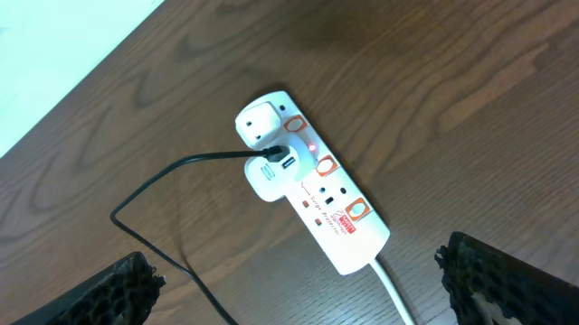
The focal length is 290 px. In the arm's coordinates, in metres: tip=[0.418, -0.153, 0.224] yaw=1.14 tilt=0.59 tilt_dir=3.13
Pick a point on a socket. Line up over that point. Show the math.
Socket: at (322, 195)
Spot straight below the gripper: (342, 216)
Offset right in the picture ≈ -0.020 m
Offset up in the picture ≈ 0.022 m
Picture right, in the arm's axes = (cos(yaw), sin(yaw)) = (cos(1.14), sin(1.14)) = (0.418, 0.909)
Picture up, in the arm's axes = (-sin(yaw), cos(yaw)) = (-0.909, 0.418)
Move = offset right × picture right + offset up × picture up = -0.020 × (0.418, 0.909) + 0.022 × (-0.909, 0.418) = (-0.028, -0.009) m
Goal = tip + move = (0.418, -0.153) + (-0.028, -0.009) = (0.390, -0.162) m
Distance to move = √((-0.028)² + (-0.009)²) = 0.029 m
Lined up already (within 0.02 m)? 0.029 ≥ 0.02, so no
